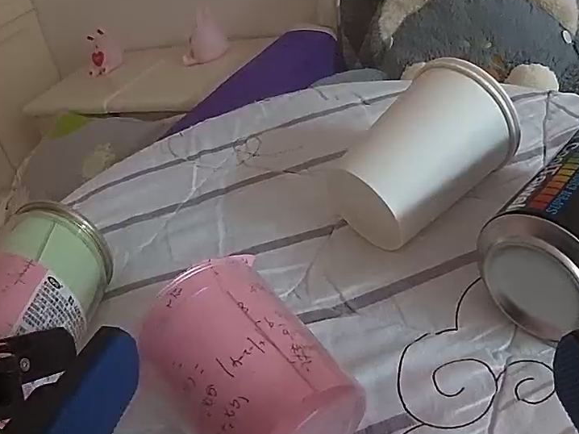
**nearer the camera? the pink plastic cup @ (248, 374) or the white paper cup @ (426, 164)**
The pink plastic cup.

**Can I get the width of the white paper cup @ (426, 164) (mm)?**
59 millimetres.

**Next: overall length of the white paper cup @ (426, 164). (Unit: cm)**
10.9 centimetres.

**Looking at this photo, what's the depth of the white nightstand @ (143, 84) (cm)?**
128.7 centimetres.

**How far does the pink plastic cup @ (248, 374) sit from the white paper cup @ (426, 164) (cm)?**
13.5 centimetres.

